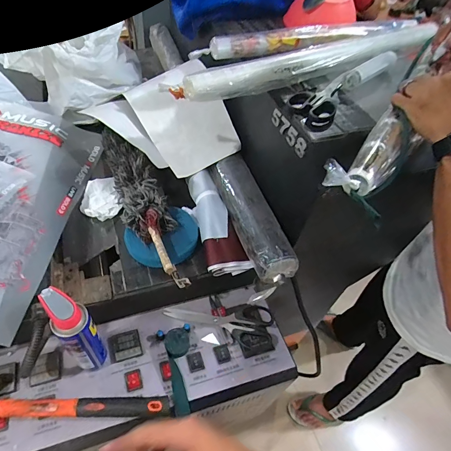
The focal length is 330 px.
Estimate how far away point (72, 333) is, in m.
0.48
